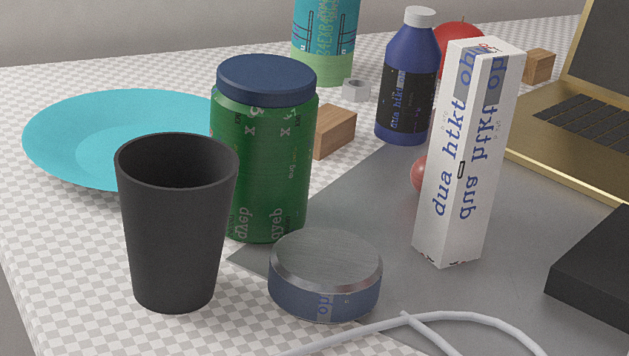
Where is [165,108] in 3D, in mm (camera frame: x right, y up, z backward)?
(-155, 72, -892)

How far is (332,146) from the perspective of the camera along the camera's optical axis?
2.842 ft

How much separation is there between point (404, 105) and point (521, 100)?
201 mm

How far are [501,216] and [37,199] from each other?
41.1 cm

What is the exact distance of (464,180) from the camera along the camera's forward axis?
66.6 centimetres

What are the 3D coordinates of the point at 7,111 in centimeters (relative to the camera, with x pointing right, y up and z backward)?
(-31.3, 6.8, -87.9)

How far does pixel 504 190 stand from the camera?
2.729ft

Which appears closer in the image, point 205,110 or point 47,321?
point 47,321

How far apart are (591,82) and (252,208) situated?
0.554m

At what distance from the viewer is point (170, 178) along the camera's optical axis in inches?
25.21

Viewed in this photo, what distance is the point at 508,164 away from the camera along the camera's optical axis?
34.78 inches

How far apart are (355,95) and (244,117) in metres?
0.352

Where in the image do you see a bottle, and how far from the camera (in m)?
(409,81), 0.861 m

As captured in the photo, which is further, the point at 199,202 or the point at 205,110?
the point at 205,110

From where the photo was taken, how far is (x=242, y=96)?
2.116 feet

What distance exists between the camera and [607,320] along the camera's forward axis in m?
0.658

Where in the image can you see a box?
[466,147]

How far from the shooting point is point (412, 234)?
29.34 inches

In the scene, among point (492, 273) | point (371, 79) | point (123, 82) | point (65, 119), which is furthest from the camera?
point (371, 79)
